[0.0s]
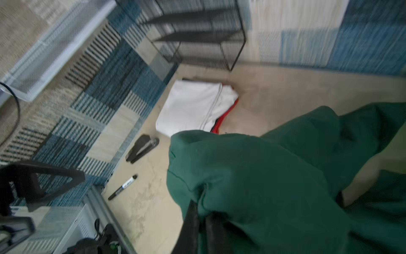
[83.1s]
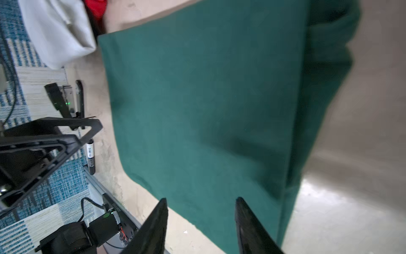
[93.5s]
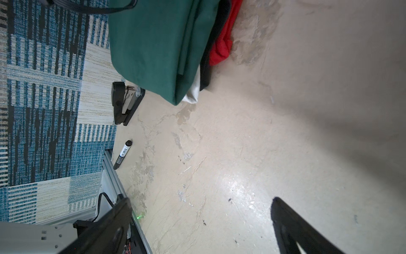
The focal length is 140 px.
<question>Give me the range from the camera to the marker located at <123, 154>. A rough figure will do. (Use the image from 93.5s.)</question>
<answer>I'd say 43 cm.</answer>
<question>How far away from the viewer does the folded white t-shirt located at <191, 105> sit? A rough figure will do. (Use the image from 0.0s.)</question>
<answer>Around 48 cm.</answer>
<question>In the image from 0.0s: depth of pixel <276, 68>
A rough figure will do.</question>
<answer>Maybe 47 cm.</answer>
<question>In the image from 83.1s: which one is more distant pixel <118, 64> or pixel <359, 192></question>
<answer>It's pixel <118, 64>.</answer>
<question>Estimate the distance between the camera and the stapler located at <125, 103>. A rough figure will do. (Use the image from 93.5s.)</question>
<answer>About 38 cm from the camera.</answer>
